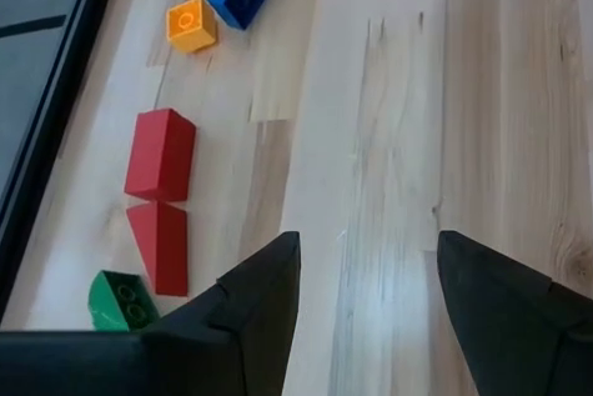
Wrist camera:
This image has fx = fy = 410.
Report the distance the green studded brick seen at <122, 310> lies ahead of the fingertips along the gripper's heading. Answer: 4.3 inches
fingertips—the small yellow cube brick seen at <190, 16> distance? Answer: 11.3 inches
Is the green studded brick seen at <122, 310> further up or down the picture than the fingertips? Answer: down
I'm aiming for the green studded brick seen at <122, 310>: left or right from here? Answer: left
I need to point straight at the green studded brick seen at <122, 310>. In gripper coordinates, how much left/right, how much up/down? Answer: 5.5 inches to the left, 4.1 inches down
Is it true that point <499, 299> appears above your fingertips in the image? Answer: no
